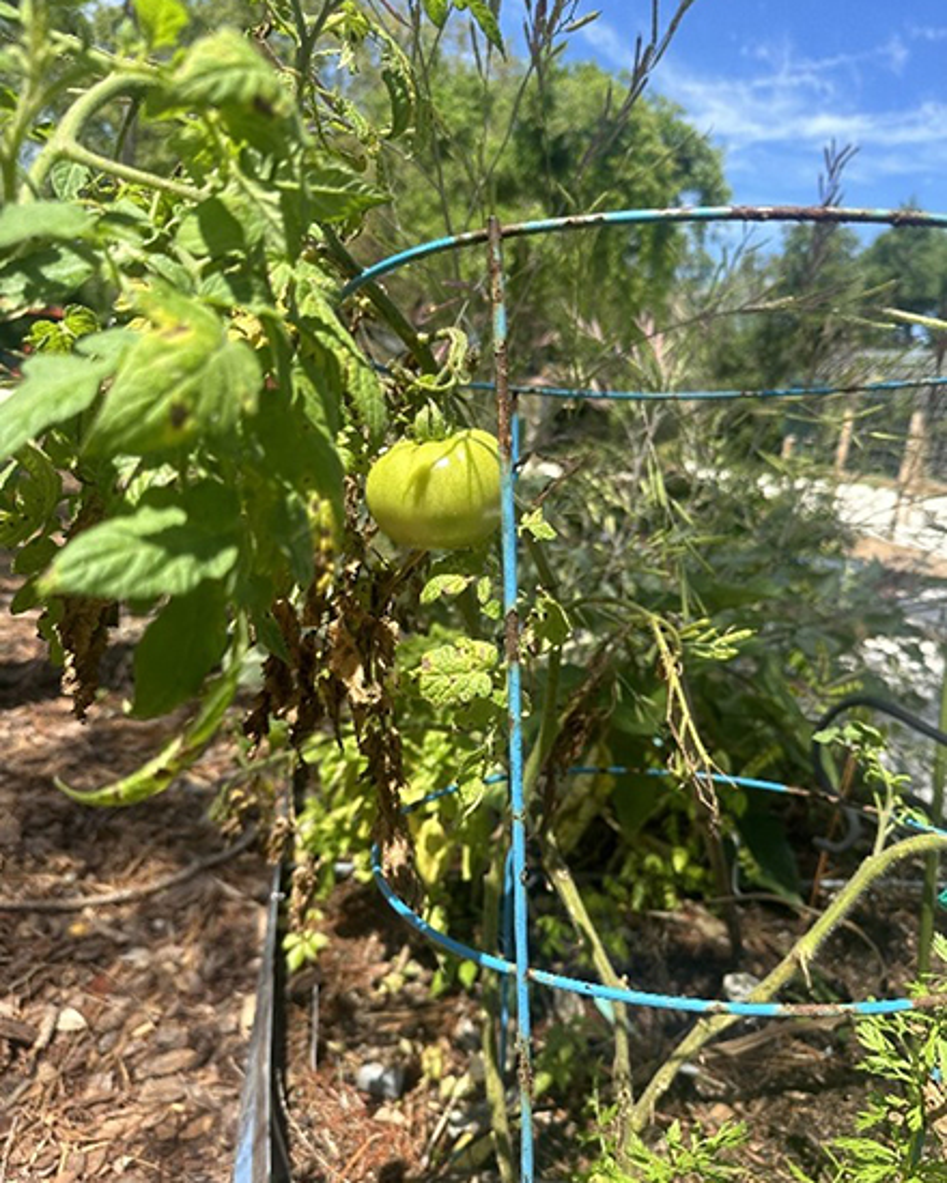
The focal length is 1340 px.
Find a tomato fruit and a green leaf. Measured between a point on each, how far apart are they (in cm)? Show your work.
Tomato fruit: at (437, 491), depth: about 72.4 cm
Green leaf: at (153, 549), depth: about 48.1 cm
Difference across the image: about 10.3 cm
Depth difference = 72.4 - 48.1 = 24.3 cm
Distance = sqrt(difference across the image^2 + depth difference^2) = sqrt(10.3^2 + 24.3^2) = 26.4 cm
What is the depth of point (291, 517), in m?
0.52
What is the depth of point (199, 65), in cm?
46.6
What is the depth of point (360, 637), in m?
0.79
